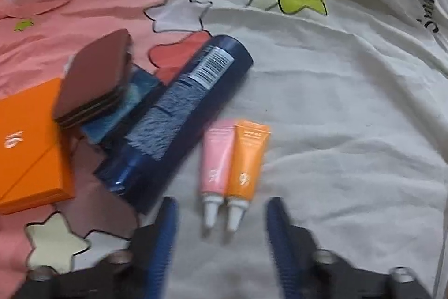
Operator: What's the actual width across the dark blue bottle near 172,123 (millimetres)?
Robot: I'd put it at 36 millimetres.
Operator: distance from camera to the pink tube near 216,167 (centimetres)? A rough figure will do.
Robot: It's 17 centimetres away.
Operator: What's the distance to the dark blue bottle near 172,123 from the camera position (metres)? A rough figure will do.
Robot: Roughly 0.16 metres from the viewpoint.
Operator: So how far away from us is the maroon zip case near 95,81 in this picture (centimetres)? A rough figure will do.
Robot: Estimated at 17 centimetres.
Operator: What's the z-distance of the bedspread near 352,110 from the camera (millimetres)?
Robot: About 185 millimetres.
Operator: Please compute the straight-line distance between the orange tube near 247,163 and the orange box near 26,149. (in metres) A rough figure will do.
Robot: It comes to 0.16 metres.
